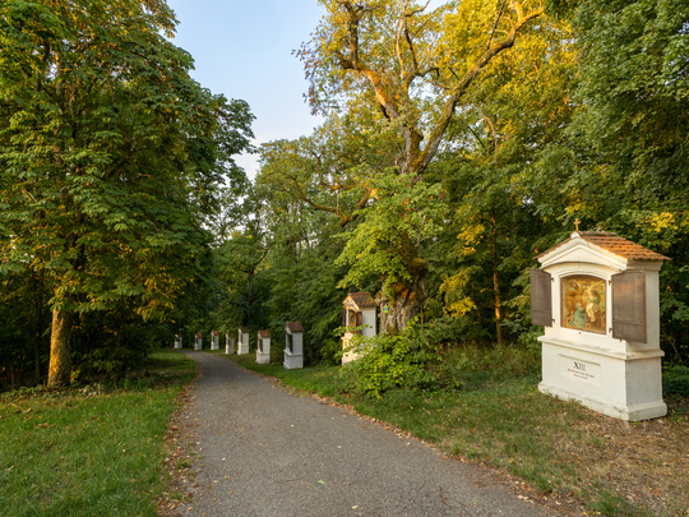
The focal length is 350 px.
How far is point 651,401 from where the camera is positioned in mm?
5970

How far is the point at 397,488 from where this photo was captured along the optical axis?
4034 mm

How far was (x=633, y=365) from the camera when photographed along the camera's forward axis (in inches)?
231

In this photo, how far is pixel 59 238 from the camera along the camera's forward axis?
25.8ft

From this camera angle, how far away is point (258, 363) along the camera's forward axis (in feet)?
62.3

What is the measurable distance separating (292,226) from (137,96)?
11.0 m

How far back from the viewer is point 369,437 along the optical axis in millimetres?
5702

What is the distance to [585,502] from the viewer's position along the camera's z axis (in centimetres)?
370

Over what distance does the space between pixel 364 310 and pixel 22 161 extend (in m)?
10.1

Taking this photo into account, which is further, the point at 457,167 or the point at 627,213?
the point at 457,167

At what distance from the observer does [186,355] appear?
2804 centimetres

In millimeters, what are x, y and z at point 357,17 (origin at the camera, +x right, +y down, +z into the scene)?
(349, -6639, 9724)

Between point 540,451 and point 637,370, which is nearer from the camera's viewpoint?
point 540,451

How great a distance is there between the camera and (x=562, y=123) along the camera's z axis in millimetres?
10549

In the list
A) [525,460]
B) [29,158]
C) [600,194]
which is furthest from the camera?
[600,194]

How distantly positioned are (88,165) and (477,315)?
45.9 feet

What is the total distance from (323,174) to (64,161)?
8519 mm

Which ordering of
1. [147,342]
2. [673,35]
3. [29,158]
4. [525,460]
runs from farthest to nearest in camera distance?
1. [147,342]
2. [29,158]
3. [673,35]
4. [525,460]

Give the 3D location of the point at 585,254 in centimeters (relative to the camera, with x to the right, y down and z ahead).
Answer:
(435, -7, 660)

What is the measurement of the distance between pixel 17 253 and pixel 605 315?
11.1 meters

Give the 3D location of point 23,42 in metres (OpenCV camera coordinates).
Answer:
(-5.20, -3.49, 5.47)

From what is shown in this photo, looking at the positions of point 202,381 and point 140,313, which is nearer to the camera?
point 140,313

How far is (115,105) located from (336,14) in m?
6.41
